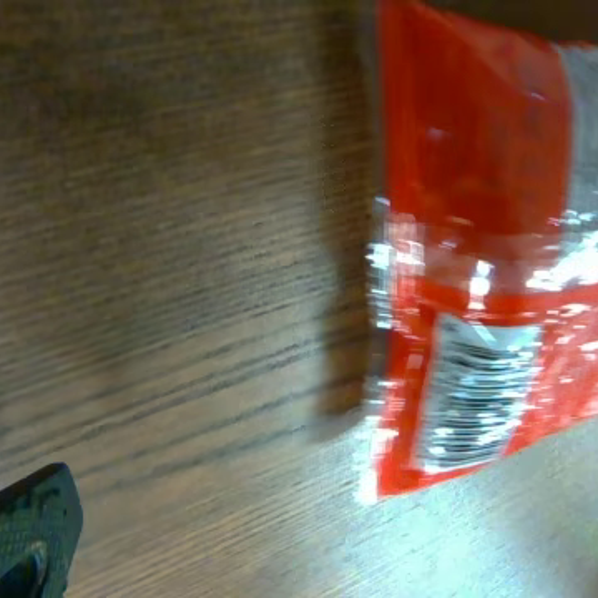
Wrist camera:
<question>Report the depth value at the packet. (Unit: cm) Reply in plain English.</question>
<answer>Relative to the camera, the packet sits at a depth of 11.0 centimetres.</answer>
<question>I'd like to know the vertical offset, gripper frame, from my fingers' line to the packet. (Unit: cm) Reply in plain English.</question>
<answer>Viewed through the wrist-mounted camera, the packet is displaced vertically from the gripper's boresight by 4.9 centimetres up.</answer>
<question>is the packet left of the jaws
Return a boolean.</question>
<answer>False</answer>
